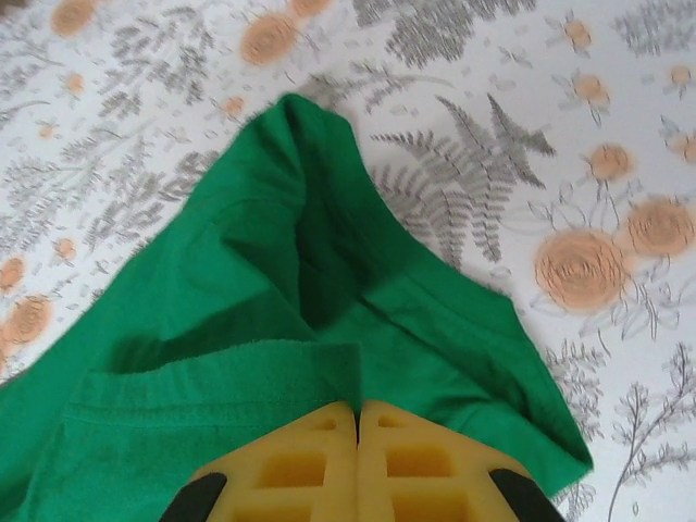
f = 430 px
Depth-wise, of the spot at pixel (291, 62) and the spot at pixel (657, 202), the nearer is the spot at pixel (657, 202).
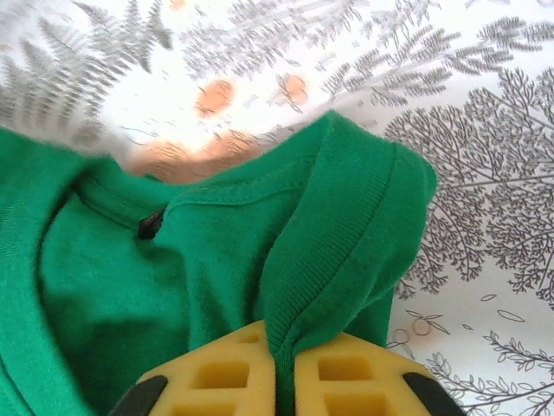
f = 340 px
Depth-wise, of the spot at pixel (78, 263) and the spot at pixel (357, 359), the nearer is the spot at pixel (357, 359).
